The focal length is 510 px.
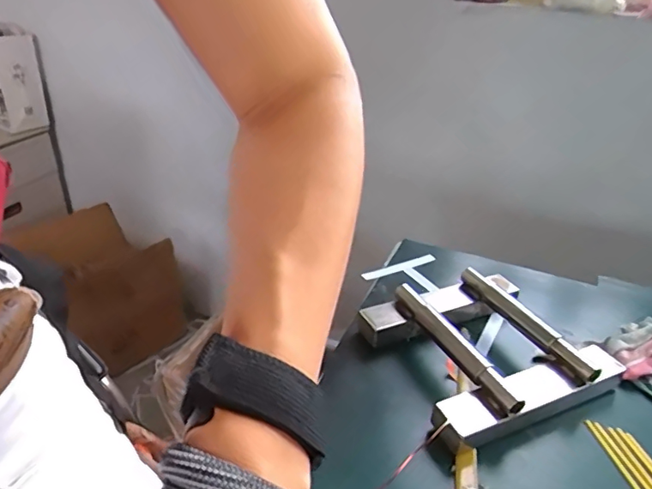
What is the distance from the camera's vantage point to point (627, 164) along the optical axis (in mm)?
1170

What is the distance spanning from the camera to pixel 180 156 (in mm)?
1390

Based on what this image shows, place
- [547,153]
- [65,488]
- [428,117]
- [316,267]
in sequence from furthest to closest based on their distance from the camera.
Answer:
1. [428,117]
2. [547,153]
3. [65,488]
4. [316,267]

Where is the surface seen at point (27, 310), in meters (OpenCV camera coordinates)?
(-0.160, 0.036, 0.267)

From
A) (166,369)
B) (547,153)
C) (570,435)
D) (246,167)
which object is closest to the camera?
(246,167)

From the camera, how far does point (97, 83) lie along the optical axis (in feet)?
4.49

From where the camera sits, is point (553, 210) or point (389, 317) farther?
point (553, 210)

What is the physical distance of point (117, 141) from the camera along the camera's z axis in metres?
1.43

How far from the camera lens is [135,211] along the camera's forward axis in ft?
4.94

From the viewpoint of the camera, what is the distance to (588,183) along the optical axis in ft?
4.16

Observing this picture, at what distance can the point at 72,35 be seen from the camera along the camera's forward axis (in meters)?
1.32

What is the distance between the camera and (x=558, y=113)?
1.21 m

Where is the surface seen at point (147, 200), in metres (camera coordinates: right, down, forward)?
(-0.524, -0.130, 1.473)

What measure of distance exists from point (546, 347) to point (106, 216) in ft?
4.56

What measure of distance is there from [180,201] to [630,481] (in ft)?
4.16

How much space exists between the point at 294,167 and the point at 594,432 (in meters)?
0.39

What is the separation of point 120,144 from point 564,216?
1.24 meters

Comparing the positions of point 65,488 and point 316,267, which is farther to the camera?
point 65,488

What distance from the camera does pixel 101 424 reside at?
0.37 meters

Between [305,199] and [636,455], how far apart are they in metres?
0.40

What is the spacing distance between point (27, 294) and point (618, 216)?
1299mm

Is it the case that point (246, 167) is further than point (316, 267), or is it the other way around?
point (246, 167)

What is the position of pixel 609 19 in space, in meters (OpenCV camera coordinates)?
(0.488, -0.388, 0.885)
